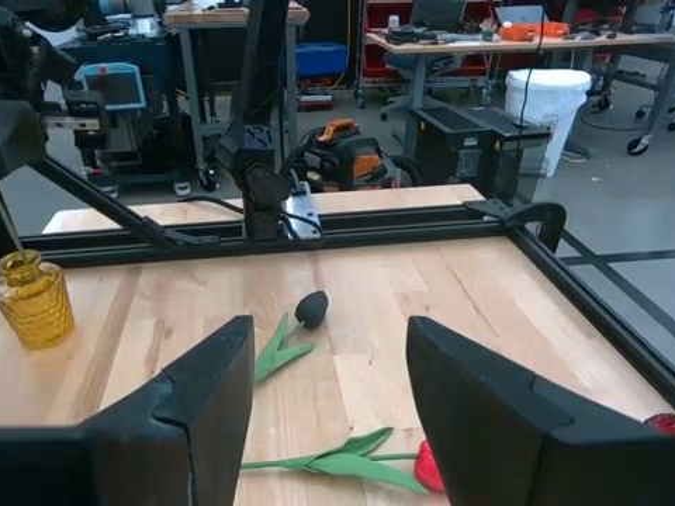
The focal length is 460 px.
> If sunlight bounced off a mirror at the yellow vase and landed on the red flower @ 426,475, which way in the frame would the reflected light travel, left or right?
right
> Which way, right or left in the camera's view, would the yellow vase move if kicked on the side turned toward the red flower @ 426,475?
left
